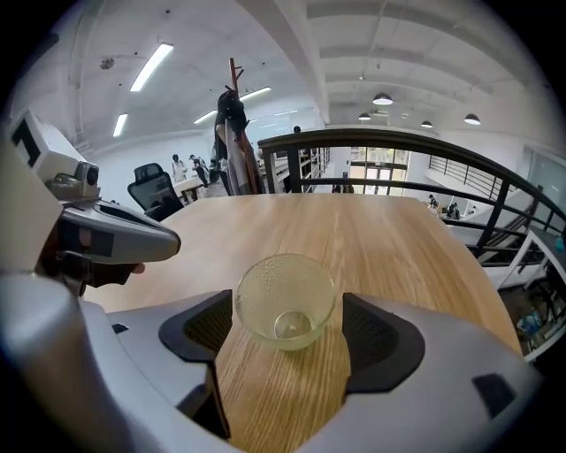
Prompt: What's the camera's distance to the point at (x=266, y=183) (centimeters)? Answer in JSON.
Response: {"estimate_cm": 105.2}

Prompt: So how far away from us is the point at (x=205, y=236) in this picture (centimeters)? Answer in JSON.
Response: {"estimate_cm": 36.1}

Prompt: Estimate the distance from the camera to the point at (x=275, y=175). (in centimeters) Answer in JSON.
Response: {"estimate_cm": 71.9}

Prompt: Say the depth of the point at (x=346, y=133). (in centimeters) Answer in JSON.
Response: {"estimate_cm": 46.5}

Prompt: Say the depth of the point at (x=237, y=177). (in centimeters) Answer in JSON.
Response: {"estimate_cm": 93.9}

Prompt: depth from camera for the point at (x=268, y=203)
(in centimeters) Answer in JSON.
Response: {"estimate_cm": 50.6}

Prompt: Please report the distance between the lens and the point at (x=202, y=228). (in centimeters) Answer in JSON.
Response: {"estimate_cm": 40.9}

